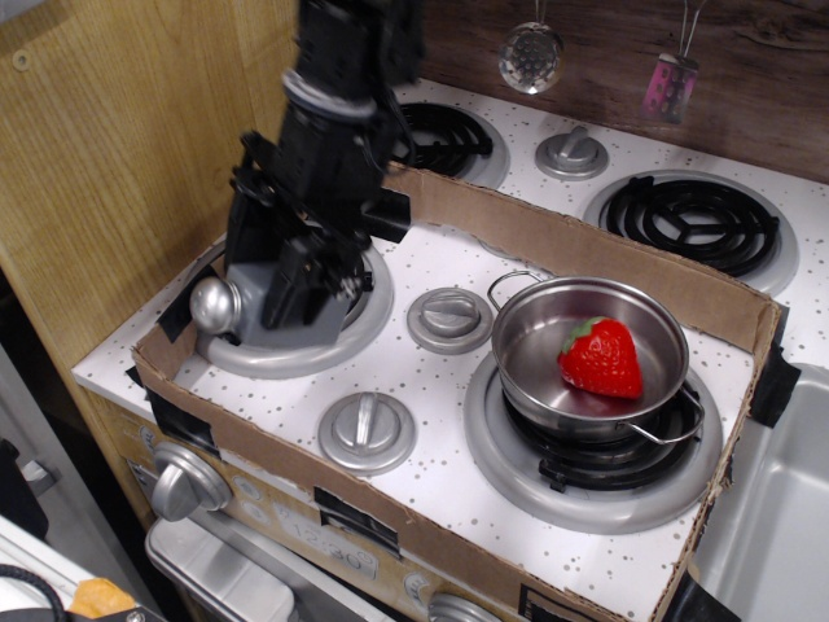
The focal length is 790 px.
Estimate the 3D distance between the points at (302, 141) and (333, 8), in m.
0.055
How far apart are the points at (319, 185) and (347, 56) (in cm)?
5.7
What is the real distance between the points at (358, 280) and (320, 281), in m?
0.018
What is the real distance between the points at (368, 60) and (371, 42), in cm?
0.8
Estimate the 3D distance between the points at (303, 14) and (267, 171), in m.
0.070
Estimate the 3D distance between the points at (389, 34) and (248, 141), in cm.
10.1
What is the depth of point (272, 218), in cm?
36.7
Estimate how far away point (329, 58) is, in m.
0.314
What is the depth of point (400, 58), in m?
0.323
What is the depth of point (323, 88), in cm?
32.0
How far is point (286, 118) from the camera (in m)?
0.338
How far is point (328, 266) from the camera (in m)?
0.338
